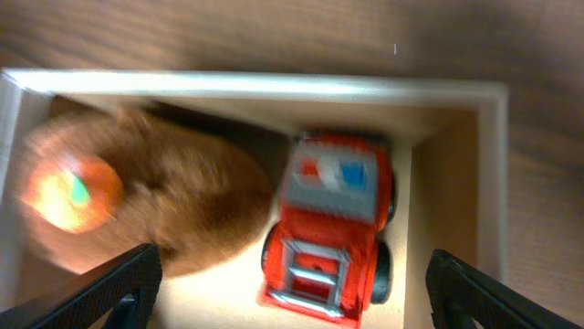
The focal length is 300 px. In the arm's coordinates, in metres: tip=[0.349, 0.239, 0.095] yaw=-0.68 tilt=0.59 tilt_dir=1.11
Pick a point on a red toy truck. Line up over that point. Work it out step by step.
Red toy truck: at (325, 257)
Spot straight below the gripper: (304, 250)
Error right in the image ≈ 0.010 m
Error up in the image ≈ -0.003 m
Image right, in the arm's axes = (cos(yaw), sin(yaw)) = (cos(-0.68), sin(-0.68)) = (0.778, -0.629)
Image up, in the arm's axes = (-sin(yaw), cos(yaw)) = (0.629, 0.778)
Move = error right × image right + error up × image up = 0.010 × (0.778, -0.629) + (-0.003) × (0.629, 0.778) = (0.006, -0.009) m
New position = tip + move = (0.349, 0.239) + (0.006, -0.009) = (0.355, 0.230) m
Length of the move = √(0.006² + (-0.009)²) = 0.011 m
Lined up to begin with (within 0.02 m)? 0.011 < 0.02, so yes
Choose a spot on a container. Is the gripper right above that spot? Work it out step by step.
Container: at (439, 117)
Spot straight below the gripper: (304, 250)
Error right in the image ≈ 0.059 m
Error up in the image ≈ 0.056 m
Image right, in the arm's axes = (cos(yaw), sin(yaw)) = (cos(-0.68), sin(-0.68)) = (0.778, -0.629)
Image up, in the arm's axes = (-sin(yaw), cos(yaw)) = (0.629, 0.778)
Move = error right × image right + error up × image up = 0.059 × (0.778, -0.629) + 0.056 × (0.629, 0.778) = (0.081, 0.006) m
New position = tip + move = (0.349, 0.239) + (0.081, 0.006) = (0.430, 0.245) m
Length of the move = √(0.081² + 0.006²) = 0.081 m
Lined up (within 0.02 m)? 0.081 ≥ 0.02, so no
